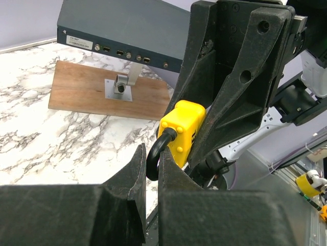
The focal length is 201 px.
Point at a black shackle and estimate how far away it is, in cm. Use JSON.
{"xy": [152, 160], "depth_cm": 13.1}
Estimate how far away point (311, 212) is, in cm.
78.8
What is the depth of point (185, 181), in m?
0.08
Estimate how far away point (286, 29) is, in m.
0.13
